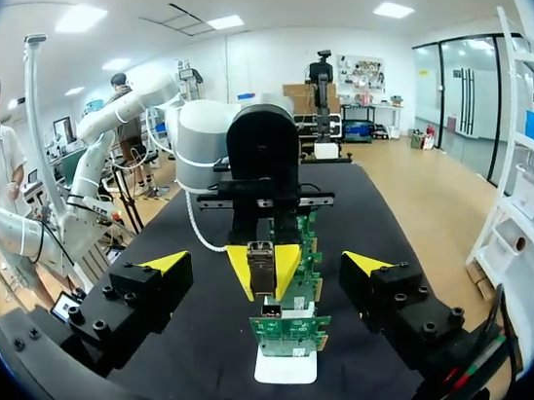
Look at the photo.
The module — how wide is it in reality? Tell me briefly.
Somewhere near 15 mm.
Quick one: depth of the module? Tell me briefly.
It's 108 mm away.
